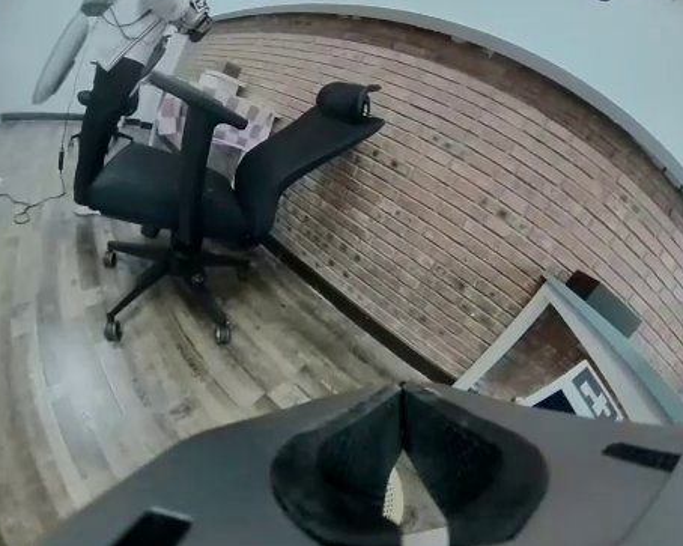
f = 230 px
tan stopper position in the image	No tan stopper visible.
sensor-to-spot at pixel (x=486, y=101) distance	66cm.
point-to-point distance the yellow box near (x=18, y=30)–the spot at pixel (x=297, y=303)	No yellow box in this image.
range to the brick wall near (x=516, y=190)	67cm.
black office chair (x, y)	(x=200, y=190)
